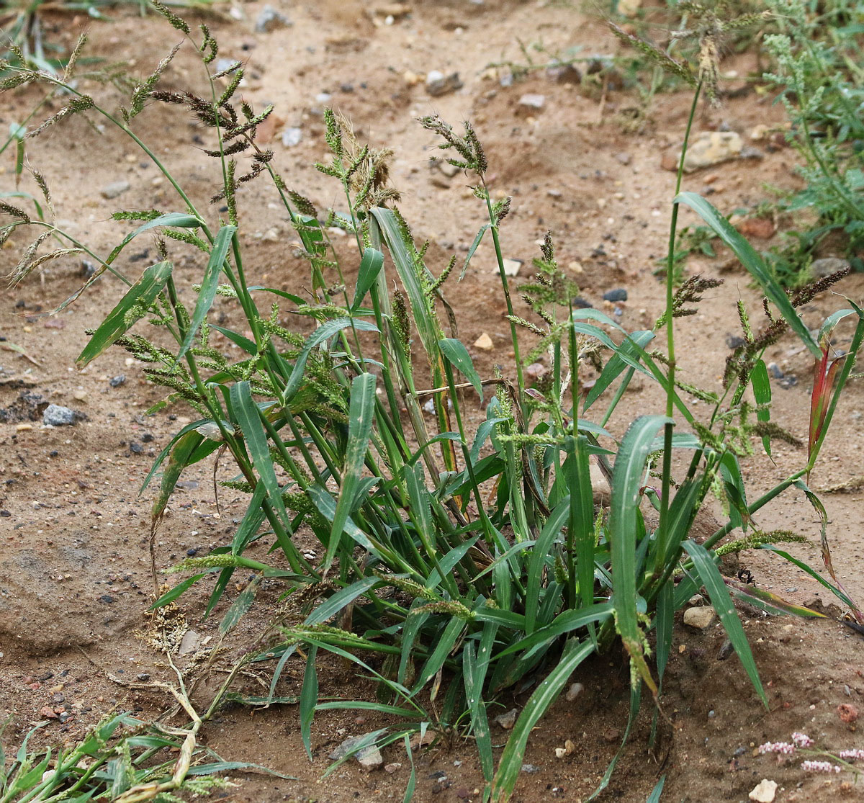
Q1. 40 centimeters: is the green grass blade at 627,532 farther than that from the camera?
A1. yes

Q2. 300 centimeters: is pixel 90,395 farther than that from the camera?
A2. no

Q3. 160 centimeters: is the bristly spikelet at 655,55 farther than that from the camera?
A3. no

